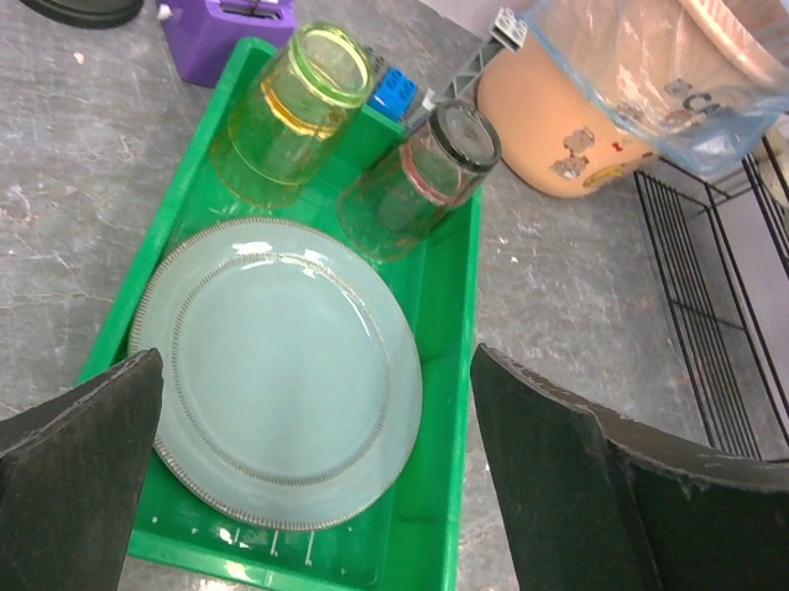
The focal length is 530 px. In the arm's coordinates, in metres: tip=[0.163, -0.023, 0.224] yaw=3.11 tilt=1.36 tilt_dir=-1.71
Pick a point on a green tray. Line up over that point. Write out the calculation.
Green tray: pixel (391, 550)
Going straight down, the gripper lands at: (151, 468)
Gap right in the image ≈ 0.166 m
Gap up in the image ≈ -0.045 m
Image right, in the arm's axes = (cos(yaw), sin(yaw)) = (cos(3.11), sin(3.11)) = (-1.000, 0.032)
Image up, in the arm's axes = (-sin(yaw), cos(yaw)) = (-0.032, -1.000)
Move = gap right * image right + gap up * image up = 0.166 * (-1.000, 0.032) + (-0.045) * (-0.032, -1.000) = (-0.165, 0.050) m
Goal = tip + move = (0.163, -0.023) + (-0.165, 0.050) = (-0.002, 0.027) m
Length of the move = sqrt((-0.165)^2 + 0.050^2) = 0.172 m
Already lined up (within 0.02 m)? 0.172 >= 0.02, so no
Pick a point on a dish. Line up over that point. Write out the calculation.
Dish: pixel (271, 319)
Going straight down, the gripper lands at: (151, 468)
Gap right in the image ≈ 0.068 m
Gap up in the image ≈ 0.107 m
Image right, in the arm's axes = (cos(yaw), sin(yaw)) = (cos(3.11), sin(3.11)) = (-1.000, 0.032)
Image up, in the arm's axes = (-sin(yaw), cos(yaw)) = (-0.032, -1.000)
Move = gap right * image right + gap up * image up = 0.068 * (-1.000, 0.032) + 0.107 * (-0.032, -1.000) = (-0.071, -0.105) m
Goal = tip + move = (0.163, -0.023) + (-0.071, -0.105) = (0.092, -0.128) m
Length of the move = sqrt((-0.071)^2 + (-0.105)^2) = 0.127 m
Already lined up (within 0.02 m)? 0.127 >= 0.02, so no
